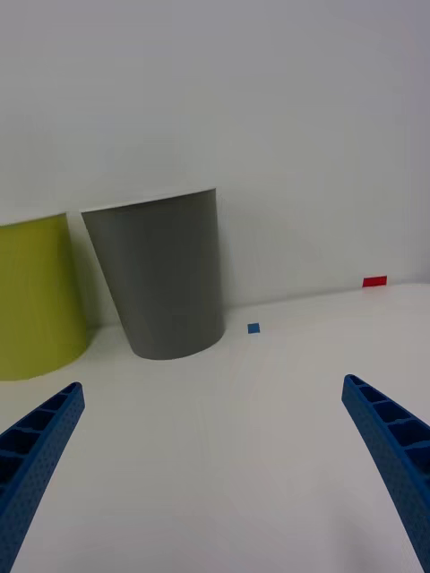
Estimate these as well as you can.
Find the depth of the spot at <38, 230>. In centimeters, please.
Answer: The depth is 48.2 centimeters.
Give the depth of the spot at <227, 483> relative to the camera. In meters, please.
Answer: Close to 0.293 meters.
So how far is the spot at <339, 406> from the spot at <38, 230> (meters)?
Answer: It comes to 0.440 meters.
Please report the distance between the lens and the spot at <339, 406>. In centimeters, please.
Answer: I'd estimate 36.3 centimeters.
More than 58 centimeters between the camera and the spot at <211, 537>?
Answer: no
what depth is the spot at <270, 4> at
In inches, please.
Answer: The spot at <270, 4> sits about 20.2 inches away.
